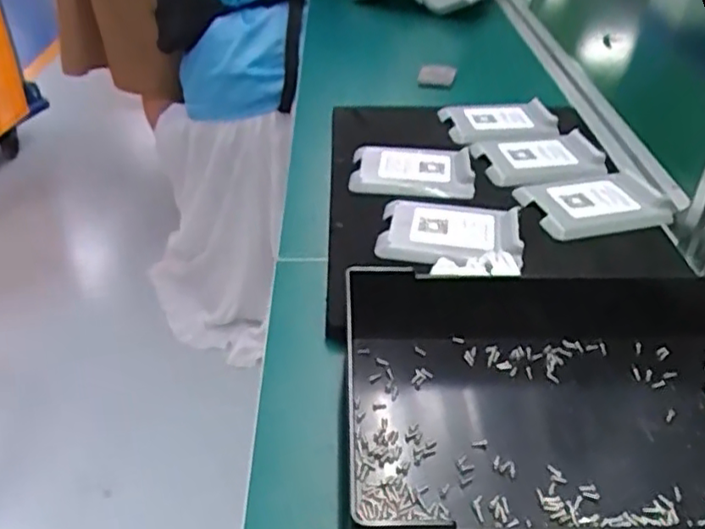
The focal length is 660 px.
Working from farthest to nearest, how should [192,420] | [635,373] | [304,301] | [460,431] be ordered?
1. [192,420]
2. [304,301]
3. [635,373]
4. [460,431]

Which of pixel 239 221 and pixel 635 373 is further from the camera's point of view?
pixel 239 221

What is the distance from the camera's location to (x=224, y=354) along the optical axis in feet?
5.02

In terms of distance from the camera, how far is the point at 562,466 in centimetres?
32.4

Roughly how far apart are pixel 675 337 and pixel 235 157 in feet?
3.71

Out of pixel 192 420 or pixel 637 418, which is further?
pixel 192 420

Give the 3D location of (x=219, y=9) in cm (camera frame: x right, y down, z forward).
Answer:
(-24.0, -45.8, 119.1)

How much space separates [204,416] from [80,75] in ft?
3.38

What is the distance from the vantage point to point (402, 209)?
1.683 ft

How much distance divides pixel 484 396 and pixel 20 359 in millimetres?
1618

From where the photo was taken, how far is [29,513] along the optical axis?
1.21m

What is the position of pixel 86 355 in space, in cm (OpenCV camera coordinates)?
(-68.3, 23.3, 169.7)

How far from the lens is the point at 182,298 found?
1637 millimetres

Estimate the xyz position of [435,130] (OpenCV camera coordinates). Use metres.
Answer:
(0.081, -0.131, 0.651)

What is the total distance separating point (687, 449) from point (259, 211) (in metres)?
1.27

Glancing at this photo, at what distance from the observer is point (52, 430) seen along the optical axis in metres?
1.29

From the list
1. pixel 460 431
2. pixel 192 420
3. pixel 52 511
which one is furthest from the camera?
pixel 192 420

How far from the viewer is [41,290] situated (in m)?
1.62

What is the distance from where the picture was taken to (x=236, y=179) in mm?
1481

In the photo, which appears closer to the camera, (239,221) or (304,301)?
(304,301)

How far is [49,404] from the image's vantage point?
132.6 cm

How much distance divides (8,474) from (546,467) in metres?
1.19

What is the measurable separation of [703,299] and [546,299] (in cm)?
9.1
